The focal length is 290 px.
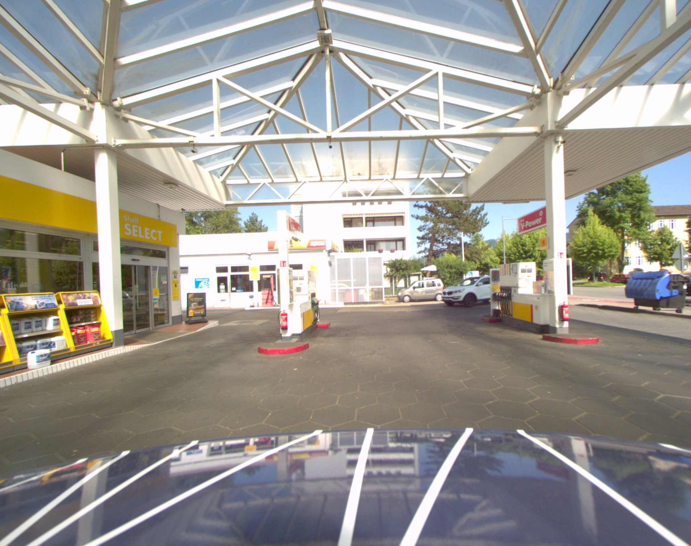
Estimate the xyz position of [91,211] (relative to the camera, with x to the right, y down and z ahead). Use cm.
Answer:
(-627, -152, 799)

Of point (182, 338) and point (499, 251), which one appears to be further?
point (499, 251)

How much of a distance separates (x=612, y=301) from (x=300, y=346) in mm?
19655

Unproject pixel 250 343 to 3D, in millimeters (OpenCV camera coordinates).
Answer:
(-2693, 2055, 8697)

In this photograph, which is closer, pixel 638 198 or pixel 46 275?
pixel 46 275

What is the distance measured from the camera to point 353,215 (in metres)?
31.7

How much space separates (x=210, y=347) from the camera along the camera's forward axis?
8.30 meters

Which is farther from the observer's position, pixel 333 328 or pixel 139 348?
pixel 333 328

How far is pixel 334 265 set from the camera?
19.8 meters

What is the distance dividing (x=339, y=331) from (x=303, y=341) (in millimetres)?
2121

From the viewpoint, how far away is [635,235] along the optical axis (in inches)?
1878

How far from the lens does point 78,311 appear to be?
7057 millimetres

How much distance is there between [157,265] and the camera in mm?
10641

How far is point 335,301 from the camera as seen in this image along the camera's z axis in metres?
19.8

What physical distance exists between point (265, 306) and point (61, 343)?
12.7m

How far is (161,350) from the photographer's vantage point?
832 cm

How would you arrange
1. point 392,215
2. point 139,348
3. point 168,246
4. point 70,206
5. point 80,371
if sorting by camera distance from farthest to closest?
point 392,215
point 168,246
point 139,348
point 70,206
point 80,371

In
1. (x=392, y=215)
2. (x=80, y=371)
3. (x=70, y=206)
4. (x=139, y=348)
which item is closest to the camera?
(x=80, y=371)

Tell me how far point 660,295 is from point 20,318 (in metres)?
17.2

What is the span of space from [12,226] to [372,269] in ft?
51.3

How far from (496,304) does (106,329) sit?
37.6 feet

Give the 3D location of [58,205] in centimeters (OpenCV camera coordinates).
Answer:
(-637, -150, 724)

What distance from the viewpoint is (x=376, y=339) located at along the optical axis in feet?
27.3
